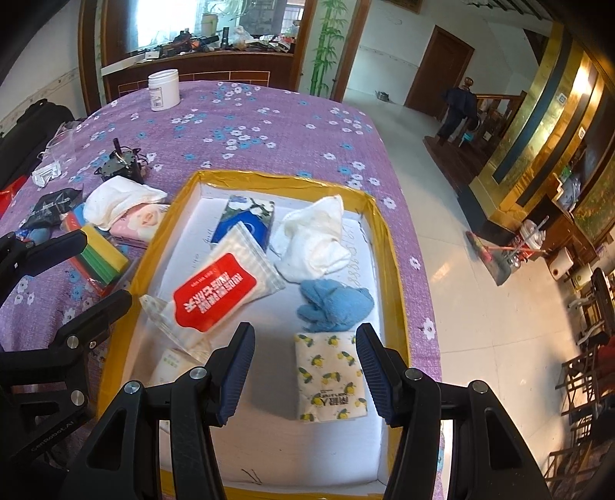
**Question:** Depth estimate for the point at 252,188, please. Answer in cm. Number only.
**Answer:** 28

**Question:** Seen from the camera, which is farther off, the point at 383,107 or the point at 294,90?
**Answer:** point at 383,107

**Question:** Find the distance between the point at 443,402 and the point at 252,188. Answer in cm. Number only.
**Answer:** 28

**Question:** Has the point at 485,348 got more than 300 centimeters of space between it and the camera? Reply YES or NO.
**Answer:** NO

